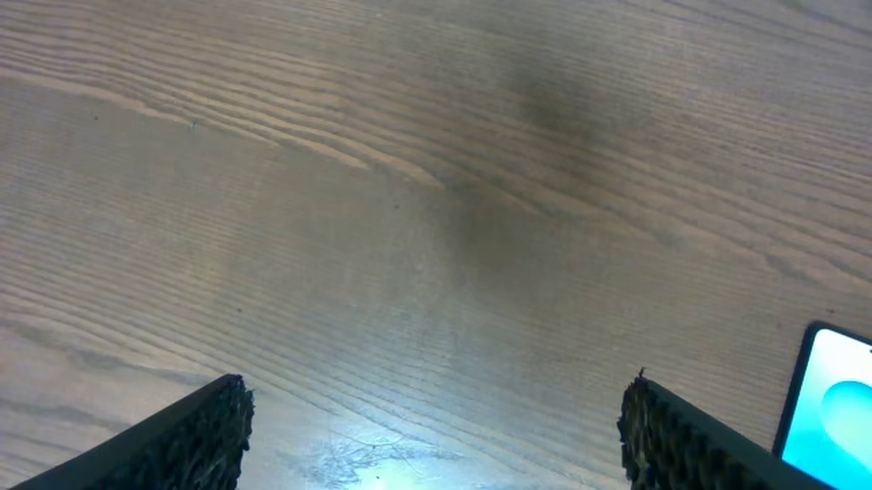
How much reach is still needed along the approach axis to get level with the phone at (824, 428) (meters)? Approx. 0.136 meters.
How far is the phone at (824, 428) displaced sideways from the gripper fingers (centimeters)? 25.4 centimeters to the right.
